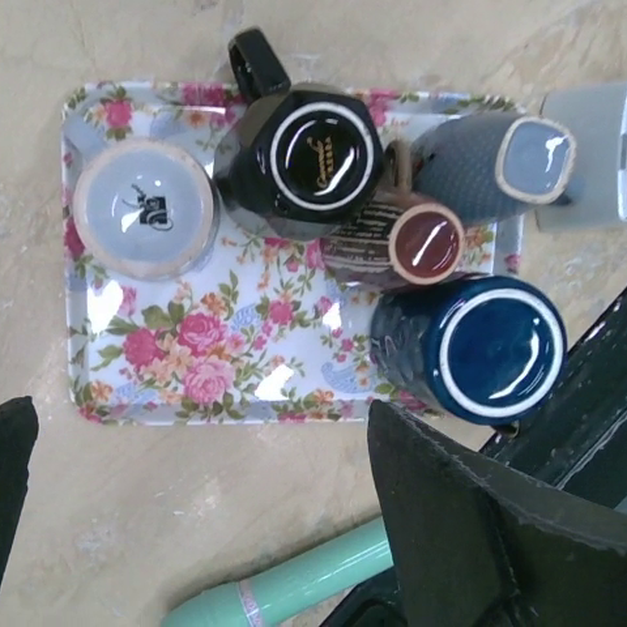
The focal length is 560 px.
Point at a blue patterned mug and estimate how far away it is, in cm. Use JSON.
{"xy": [494, 156], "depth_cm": 28.5}
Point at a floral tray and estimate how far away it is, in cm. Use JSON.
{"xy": [229, 345], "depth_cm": 37.6}
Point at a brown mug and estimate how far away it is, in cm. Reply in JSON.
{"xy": [395, 251], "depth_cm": 28.9}
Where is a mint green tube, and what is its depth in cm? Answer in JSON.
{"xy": [256, 601], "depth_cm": 37.5}
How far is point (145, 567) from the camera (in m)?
0.40
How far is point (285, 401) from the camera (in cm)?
38.6
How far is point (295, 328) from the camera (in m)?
0.38
